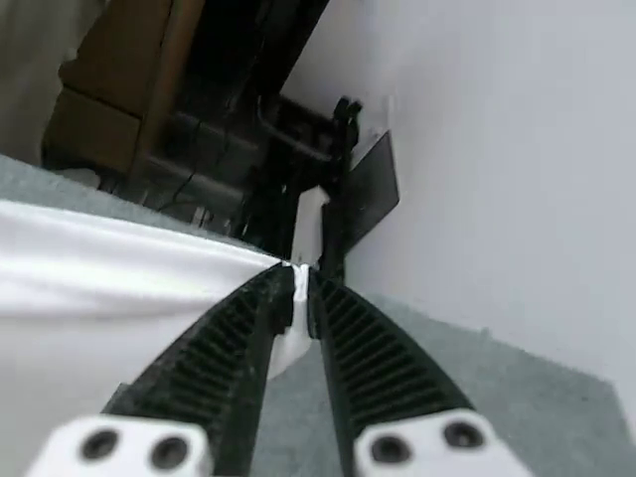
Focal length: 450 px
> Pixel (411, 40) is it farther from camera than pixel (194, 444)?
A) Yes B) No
A)
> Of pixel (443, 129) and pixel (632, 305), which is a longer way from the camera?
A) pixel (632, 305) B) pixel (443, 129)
B)
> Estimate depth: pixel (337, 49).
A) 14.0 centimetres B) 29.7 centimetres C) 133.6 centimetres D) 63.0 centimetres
C)
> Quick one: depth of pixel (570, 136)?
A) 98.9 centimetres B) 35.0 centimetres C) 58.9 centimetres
C)
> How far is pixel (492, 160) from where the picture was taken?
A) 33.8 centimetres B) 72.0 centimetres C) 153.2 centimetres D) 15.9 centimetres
B)
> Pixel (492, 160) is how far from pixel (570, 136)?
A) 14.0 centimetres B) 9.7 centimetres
A)
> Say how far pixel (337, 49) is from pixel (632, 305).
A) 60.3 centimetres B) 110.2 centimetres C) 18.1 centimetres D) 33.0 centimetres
B)
